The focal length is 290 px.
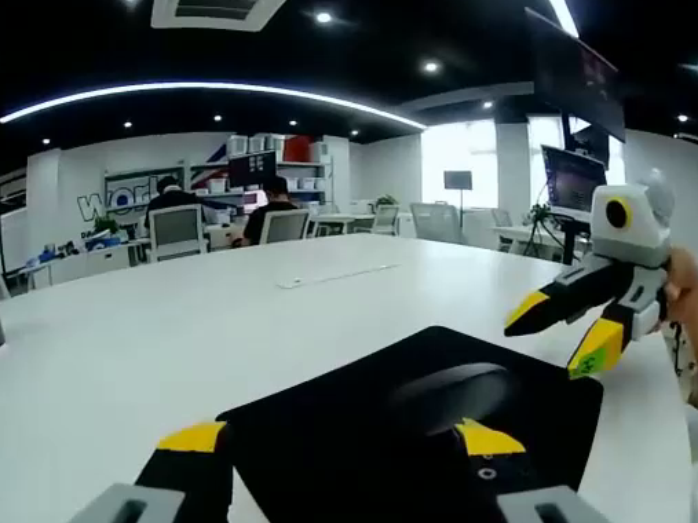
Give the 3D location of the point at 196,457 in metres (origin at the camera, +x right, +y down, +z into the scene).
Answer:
(-0.047, 0.059, 0.064)

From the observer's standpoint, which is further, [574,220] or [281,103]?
[281,103]

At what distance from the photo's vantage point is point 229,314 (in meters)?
0.362

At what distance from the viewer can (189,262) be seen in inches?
30.39

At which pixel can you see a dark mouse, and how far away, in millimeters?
(446, 388), 151 millimeters

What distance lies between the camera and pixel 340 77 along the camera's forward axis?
11.851ft

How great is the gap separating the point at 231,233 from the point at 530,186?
14.829 feet

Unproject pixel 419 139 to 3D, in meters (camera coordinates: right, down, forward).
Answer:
(1.454, -2.552, 5.539)

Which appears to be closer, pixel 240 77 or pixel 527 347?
pixel 527 347

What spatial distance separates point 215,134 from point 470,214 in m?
4.982

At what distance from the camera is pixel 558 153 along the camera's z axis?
76.1 centimetres

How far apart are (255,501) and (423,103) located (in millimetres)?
5317

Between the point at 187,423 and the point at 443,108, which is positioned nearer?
the point at 187,423

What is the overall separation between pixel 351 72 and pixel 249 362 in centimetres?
423.5

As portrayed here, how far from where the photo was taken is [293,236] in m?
2.209

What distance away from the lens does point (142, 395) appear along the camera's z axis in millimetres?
174

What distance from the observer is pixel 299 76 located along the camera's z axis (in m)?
3.456

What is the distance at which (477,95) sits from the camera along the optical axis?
3678 mm
